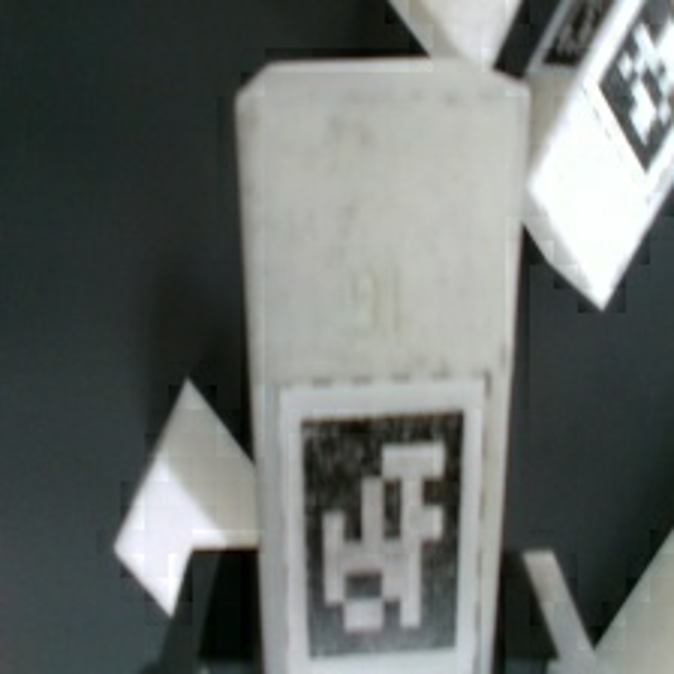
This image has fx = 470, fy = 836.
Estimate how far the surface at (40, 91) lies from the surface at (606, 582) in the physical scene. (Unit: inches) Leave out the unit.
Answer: 8.1
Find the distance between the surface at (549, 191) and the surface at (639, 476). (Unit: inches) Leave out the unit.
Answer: 3.4
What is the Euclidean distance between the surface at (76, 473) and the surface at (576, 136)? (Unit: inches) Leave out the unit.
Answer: 6.2
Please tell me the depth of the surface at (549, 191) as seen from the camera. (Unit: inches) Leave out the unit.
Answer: 4.7
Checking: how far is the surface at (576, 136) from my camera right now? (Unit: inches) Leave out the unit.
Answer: 4.6
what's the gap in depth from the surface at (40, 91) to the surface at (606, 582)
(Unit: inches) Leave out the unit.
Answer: 1.6
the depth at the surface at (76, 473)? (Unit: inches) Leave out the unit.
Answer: 6.1
